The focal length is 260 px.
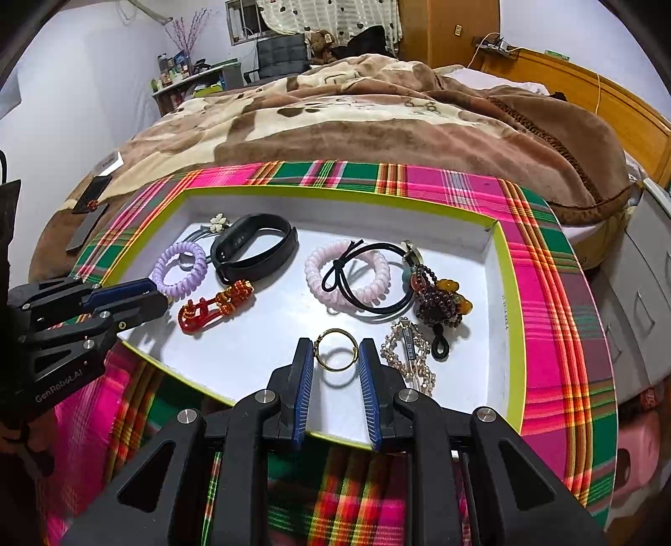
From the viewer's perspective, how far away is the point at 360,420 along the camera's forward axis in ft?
0.38

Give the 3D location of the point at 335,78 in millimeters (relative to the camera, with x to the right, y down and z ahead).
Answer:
(6, -885, 868)

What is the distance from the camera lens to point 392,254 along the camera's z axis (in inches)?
7.04

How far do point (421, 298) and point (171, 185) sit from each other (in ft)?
1.18

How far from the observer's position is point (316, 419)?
11.8cm

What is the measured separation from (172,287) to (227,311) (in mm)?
58

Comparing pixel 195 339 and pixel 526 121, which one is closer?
pixel 195 339

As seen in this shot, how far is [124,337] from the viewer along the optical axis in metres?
0.15

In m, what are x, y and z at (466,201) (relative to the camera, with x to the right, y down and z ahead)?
(0.130, -0.079, 0.220)

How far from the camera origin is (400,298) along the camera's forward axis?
157 mm

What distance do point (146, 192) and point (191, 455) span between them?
0.40 meters

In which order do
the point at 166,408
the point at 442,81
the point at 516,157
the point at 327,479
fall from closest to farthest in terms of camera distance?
the point at 327,479, the point at 166,408, the point at 516,157, the point at 442,81

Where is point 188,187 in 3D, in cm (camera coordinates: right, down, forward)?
(-19.4, -12.6, 28.7)

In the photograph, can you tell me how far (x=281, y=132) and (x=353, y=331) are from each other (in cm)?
53.6

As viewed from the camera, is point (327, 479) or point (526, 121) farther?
point (526, 121)

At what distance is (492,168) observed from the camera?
35.8cm

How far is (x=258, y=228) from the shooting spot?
20.2cm

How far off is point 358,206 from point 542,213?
21.1cm

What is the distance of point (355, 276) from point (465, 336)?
0.08 meters

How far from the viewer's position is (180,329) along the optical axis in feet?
0.51

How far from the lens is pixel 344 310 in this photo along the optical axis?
0.507ft

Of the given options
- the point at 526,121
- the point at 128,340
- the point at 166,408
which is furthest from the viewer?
the point at 526,121

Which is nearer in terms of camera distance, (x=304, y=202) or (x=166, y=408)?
(x=166, y=408)
